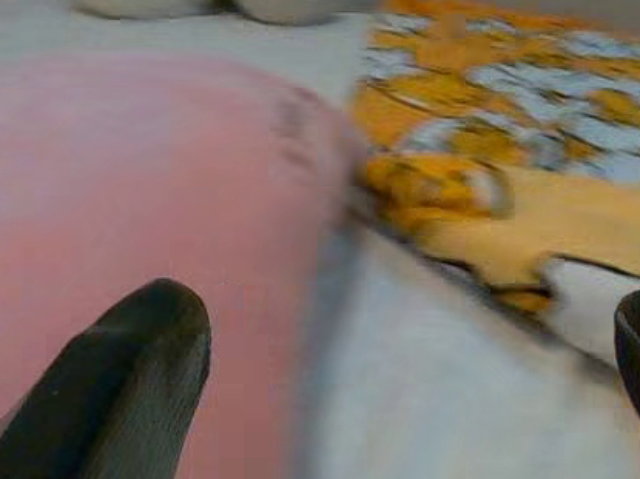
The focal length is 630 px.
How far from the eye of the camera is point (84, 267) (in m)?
0.238

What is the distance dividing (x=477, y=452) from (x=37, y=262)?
0.211m

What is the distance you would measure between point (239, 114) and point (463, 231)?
0.532 feet

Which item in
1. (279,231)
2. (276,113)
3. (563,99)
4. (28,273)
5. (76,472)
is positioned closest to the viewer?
(76,472)

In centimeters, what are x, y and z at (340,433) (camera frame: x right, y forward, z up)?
(1.0, 30.4, -9.6)

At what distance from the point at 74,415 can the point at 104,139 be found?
0.263 meters

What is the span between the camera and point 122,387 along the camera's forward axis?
7.1 cm

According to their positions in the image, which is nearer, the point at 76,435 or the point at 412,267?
the point at 76,435

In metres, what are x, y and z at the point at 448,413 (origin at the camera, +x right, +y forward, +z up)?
(0.066, 0.315, -0.090)

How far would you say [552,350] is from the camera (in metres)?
0.350

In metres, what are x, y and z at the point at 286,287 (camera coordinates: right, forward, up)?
(-0.015, 0.275, -0.021)

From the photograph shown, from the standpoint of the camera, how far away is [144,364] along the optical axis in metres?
0.077

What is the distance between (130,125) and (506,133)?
1.415 ft

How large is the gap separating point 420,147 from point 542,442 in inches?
13.98

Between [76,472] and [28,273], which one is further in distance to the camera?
[28,273]

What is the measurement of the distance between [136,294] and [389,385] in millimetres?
253

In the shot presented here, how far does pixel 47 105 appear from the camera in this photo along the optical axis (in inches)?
13.29

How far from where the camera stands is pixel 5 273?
9.07 inches

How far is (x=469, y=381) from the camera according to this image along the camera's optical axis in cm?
33.4

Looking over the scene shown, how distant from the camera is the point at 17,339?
0.681 ft

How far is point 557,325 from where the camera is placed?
0.341m

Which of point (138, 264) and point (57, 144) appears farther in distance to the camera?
point (57, 144)

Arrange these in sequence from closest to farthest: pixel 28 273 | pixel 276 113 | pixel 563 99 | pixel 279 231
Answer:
pixel 28 273
pixel 279 231
pixel 276 113
pixel 563 99
